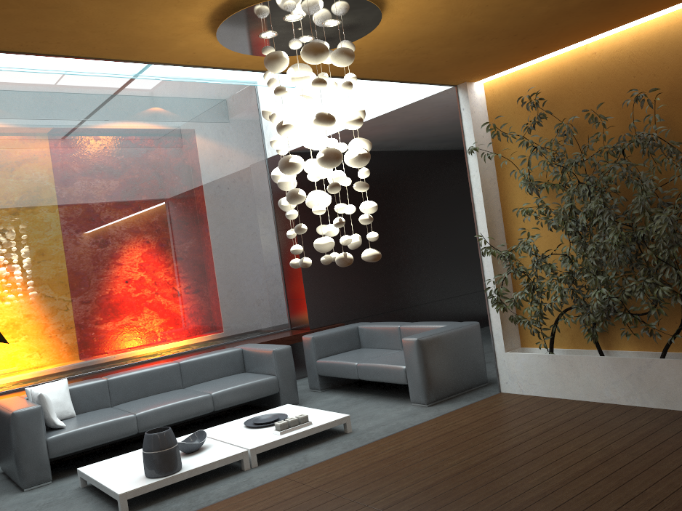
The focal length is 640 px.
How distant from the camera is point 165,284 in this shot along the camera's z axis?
313 inches

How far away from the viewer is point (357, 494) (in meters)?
4.12

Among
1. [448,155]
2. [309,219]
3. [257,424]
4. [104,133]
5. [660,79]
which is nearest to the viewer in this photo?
[660,79]

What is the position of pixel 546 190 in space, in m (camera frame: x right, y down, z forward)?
(1.75, -0.56, 5.46)

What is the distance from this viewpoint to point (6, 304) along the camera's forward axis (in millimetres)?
6887

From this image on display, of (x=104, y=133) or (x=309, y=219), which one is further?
(x=309, y=219)

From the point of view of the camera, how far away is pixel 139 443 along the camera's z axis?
6.30 metres

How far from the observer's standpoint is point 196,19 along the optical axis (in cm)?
371

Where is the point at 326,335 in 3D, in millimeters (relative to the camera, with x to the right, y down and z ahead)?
(-174, 937, 7561)

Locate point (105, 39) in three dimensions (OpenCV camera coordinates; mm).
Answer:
(-1392, -1279, 3829)

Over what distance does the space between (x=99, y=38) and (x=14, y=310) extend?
4188 mm

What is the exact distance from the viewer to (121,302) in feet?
25.0

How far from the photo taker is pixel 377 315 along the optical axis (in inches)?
369

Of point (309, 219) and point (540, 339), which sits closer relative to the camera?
point (540, 339)

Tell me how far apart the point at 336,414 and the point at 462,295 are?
5255mm

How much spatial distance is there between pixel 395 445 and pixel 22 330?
172 inches

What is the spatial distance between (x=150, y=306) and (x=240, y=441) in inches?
122

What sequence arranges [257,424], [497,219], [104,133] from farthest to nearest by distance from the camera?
[104,133], [497,219], [257,424]

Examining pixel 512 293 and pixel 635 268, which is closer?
pixel 635 268

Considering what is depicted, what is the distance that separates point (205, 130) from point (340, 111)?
196 cm

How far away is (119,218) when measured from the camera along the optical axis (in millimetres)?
7692

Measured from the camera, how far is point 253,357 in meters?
7.11

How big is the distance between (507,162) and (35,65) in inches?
186
